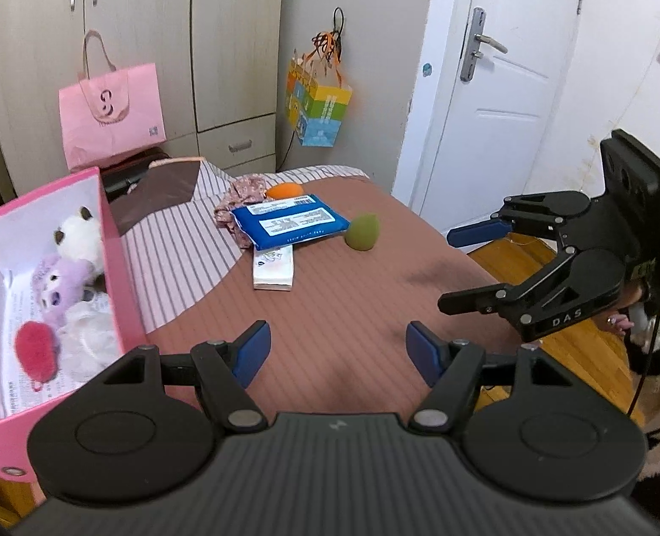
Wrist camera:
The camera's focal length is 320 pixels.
shallower of pixel (597, 270) and the blue wipes pack at (290, 221)	Pixel (597, 270)
shallower of the pink paper bag at (112, 119) and the white door at (494, 98)	The pink paper bag
shallower of the white tissue pack at (273, 269) and the orange sponge at (284, 189)	The white tissue pack
